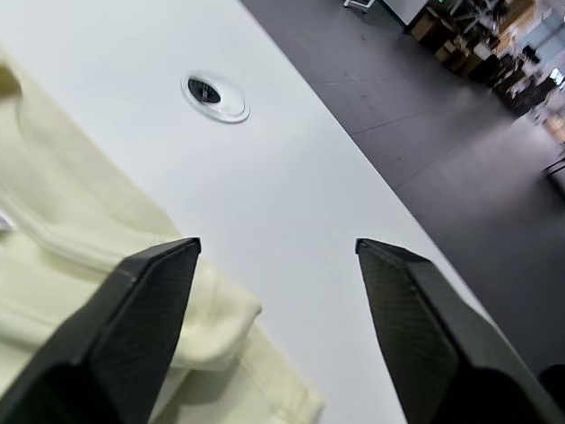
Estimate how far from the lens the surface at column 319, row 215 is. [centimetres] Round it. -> That's 22 centimetres.
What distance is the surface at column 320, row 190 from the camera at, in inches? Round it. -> About 9 inches from the camera.
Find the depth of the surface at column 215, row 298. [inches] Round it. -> 5 inches from the camera.
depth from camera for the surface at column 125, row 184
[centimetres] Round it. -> Maybe 15 centimetres.
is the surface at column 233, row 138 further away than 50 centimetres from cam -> no
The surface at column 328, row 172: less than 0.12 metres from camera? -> no
